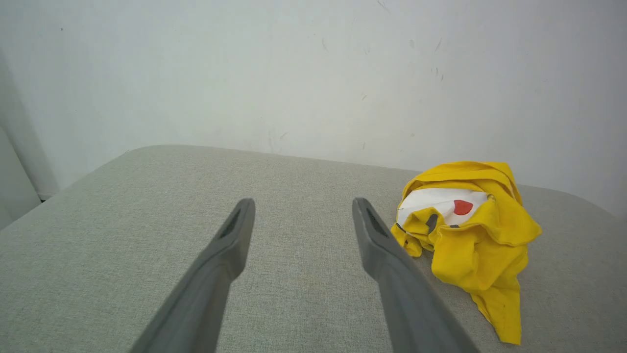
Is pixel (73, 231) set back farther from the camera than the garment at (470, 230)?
Yes.
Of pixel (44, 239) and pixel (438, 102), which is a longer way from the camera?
pixel (438, 102)
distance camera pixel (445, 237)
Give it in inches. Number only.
8.9
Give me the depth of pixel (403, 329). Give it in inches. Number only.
2.3
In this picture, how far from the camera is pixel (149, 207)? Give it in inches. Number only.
12.5
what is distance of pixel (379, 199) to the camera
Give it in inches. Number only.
14.7
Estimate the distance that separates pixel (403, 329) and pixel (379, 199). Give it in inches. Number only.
12.8
